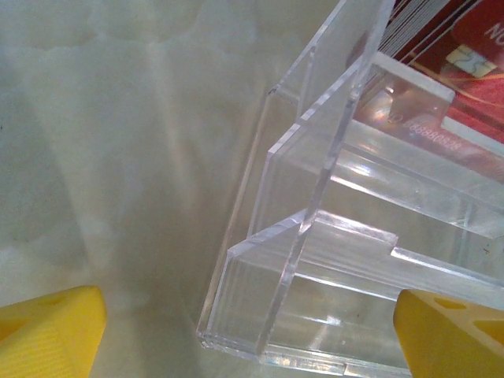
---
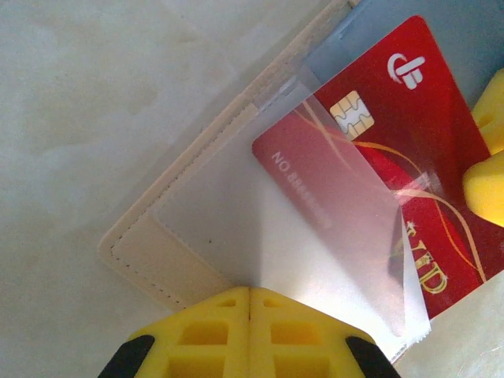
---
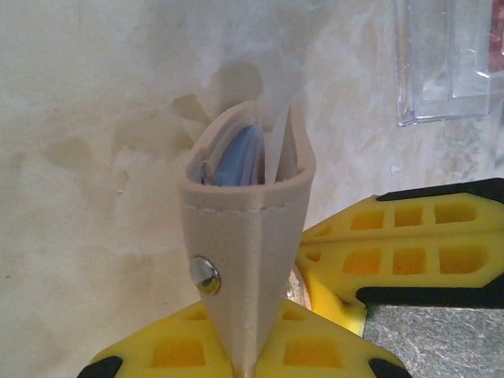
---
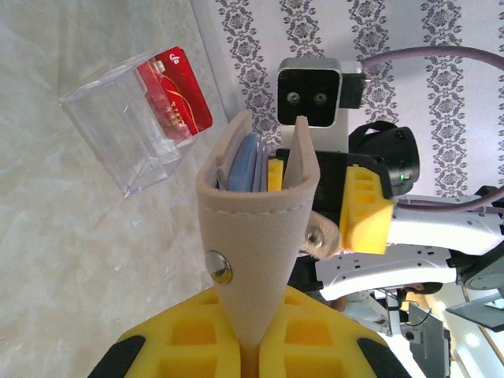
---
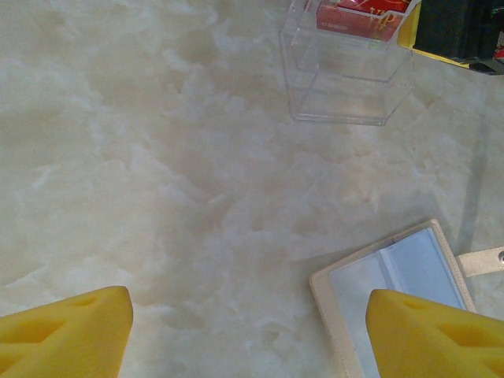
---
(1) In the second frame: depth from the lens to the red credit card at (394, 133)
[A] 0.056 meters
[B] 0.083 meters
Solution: [B]
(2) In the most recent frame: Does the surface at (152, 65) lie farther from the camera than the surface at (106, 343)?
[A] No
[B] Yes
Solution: [B]
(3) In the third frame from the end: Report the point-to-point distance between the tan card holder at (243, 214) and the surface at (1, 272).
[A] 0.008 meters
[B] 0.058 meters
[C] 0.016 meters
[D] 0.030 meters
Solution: [B]
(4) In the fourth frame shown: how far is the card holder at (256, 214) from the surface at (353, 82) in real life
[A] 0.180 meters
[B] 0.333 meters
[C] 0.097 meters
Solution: [A]
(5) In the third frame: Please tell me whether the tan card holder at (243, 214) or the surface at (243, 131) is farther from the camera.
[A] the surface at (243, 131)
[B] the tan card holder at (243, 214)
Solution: [A]
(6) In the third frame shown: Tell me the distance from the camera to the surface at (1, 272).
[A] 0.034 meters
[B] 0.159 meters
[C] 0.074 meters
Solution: [C]
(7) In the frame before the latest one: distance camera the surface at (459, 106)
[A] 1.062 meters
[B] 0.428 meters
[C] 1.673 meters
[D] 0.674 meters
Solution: [D]
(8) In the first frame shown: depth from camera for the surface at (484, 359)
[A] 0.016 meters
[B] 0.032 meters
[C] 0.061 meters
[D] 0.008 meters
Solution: [C]
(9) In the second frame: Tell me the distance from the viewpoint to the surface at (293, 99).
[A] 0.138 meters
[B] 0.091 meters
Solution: [B]
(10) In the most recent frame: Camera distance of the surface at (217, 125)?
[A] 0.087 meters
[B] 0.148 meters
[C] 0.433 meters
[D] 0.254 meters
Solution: [D]
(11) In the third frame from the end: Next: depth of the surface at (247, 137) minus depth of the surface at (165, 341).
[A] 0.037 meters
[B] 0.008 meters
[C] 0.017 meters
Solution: [A]
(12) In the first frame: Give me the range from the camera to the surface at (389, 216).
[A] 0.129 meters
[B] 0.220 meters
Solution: [A]
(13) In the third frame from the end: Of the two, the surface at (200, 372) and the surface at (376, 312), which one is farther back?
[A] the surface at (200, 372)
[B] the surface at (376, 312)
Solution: [B]
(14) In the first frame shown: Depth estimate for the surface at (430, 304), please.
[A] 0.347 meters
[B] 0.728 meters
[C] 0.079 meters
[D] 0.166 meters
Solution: [C]
